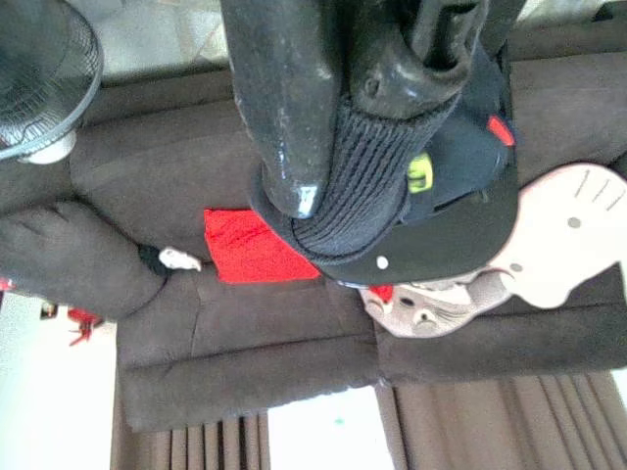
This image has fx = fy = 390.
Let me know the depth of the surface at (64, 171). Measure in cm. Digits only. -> 91.2
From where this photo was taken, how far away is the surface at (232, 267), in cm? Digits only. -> 111.1
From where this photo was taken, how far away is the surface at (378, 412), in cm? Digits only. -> 147.5
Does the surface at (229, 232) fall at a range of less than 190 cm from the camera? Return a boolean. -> true
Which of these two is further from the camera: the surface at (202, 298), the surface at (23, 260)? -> surface at (202, 298)
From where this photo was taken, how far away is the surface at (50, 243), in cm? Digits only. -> 88.6
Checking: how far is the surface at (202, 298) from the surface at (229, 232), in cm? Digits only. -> 38.1
